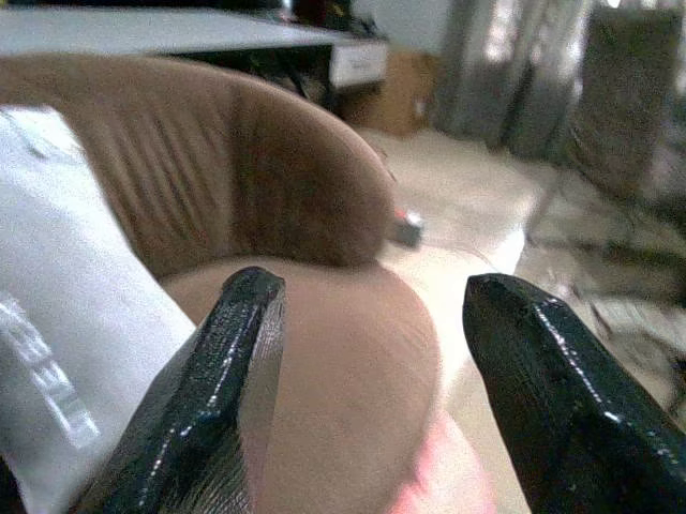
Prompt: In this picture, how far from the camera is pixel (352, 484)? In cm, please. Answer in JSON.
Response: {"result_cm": 46.9}

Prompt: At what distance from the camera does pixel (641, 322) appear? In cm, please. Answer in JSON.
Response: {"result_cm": 119.3}

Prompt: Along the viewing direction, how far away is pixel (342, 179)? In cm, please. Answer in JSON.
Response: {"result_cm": 78.7}

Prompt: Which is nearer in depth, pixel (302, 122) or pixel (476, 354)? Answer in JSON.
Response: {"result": "pixel (476, 354)"}

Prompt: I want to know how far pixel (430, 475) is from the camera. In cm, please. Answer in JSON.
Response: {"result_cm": 53.6}

